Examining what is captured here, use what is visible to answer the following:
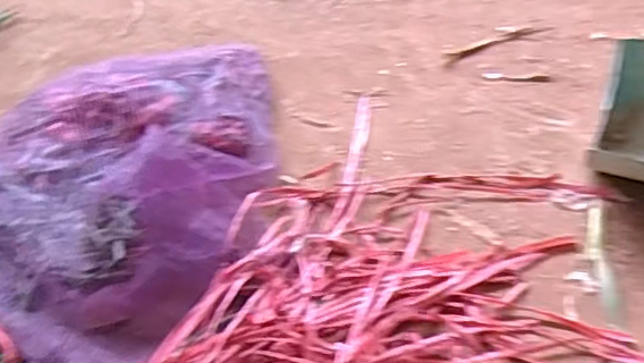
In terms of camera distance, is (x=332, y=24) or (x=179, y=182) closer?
(x=179, y=182)

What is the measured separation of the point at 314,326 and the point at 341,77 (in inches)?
23.46

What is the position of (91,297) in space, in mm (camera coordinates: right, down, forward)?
(-338, 170, 959)

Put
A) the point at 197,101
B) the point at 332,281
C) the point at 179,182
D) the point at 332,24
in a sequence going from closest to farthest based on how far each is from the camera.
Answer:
1. the point at 332,281
2. the point at 179,182
3. the point at 197,101
4. the point at 332,24

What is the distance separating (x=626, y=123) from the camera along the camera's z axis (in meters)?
1.220

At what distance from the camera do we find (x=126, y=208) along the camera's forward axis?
1.028m

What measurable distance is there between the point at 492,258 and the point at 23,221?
28.31 inches

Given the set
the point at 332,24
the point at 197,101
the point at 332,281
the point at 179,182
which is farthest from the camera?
the point at 332,24

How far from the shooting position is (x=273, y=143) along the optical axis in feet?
3.921

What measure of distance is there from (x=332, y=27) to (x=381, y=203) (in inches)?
20.16

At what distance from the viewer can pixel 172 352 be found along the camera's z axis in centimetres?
85.5

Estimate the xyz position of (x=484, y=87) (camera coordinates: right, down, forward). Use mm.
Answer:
(314, -181, 1315)

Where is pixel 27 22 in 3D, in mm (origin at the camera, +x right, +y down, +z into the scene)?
(-673, -365, 1502)

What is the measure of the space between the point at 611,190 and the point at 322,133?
1.632ft

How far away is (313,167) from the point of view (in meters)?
1.167

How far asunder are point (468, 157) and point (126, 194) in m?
0.587

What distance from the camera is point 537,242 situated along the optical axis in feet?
3.458

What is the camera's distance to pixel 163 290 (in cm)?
97.0

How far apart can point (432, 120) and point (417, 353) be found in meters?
0.498

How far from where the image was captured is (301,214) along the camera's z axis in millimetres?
1072

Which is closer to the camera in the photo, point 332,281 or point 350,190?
point 332,281

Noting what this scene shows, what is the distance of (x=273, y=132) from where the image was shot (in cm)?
121.5

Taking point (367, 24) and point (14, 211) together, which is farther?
point (367, 24)
